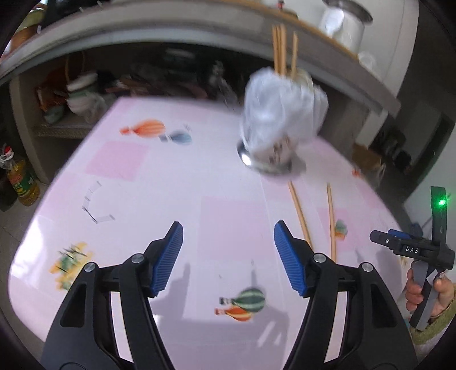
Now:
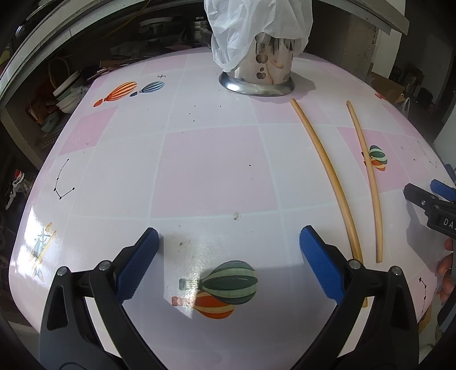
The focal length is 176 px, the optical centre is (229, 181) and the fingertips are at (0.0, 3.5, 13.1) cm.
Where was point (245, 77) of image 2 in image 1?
[259, 156]
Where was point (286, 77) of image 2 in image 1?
[288, 159]
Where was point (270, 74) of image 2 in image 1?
[279, 159]
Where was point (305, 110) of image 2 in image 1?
[297, 192]
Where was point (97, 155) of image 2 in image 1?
[136, 193]
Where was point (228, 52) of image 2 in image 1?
[256, 139]
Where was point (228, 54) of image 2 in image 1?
[255, 140]
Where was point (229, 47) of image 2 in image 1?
[258, 136]
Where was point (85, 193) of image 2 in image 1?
[126, 225]
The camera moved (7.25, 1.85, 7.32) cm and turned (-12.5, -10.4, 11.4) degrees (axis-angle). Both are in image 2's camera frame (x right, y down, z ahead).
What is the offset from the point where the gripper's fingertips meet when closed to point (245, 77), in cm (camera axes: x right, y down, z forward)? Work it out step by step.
Match in image 1: (259, 156)
Lens distortion: noticeable, but triangulation still works here
Corrected for the turn = (259, 156) rotated by (12.5, 10.4, -11.4) degrees = (286, 103)
Disparity in x = 286 - 245 = 41 px
Pixels from centre = 286 - 229 = 57 px
Depth = (focal length * move right - pixels from centre * move ahead) / disparity = (176 * 7.25 - 57 * 7.32) / 41 = (1276 - 417.24) / 41 = 858.76 / 41 = 20.9 cm
Right of the camera ~ 2.2 cm
Down from the camera ~ -14.2 cm
Offset = (right, down, depth) - fingertips = (2.2, -14.2, 20.9) - (0.0, 3.5, 13.1) = (2.2, -17.7, 7.8) cm
Between the fingers? no
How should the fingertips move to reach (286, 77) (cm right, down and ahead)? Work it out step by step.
Match in image 1: (288, 159)
Lens distortion: too large to triangulate
Estimated depth ~ 21.6 cm
Right of the camera ~ 8.5 cm
Down from the camera ~ -15.3 cm
Offset = (right, down, depth) - fingertips = (8.5, -15.3, 21.6) - (0.0, 3.5, 13.1) = (8.5, -18.8, 8.5) cm
Between the fingers? no
